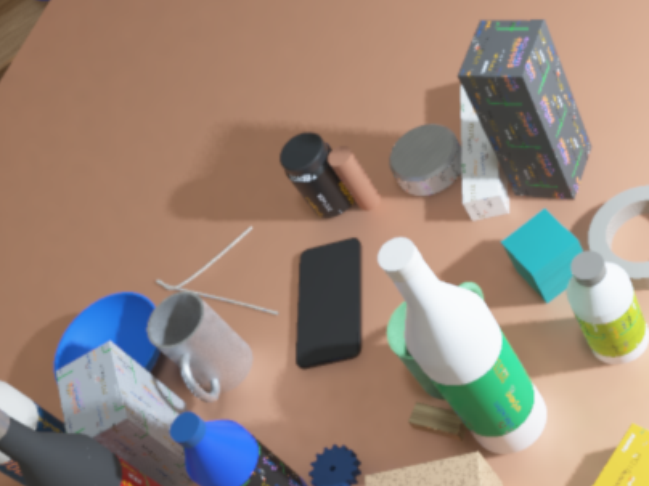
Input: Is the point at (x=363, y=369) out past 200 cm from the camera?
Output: nope
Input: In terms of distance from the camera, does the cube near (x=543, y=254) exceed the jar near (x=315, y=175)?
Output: nope
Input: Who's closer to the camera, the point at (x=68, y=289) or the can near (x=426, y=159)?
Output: can near (x=426, y=159)
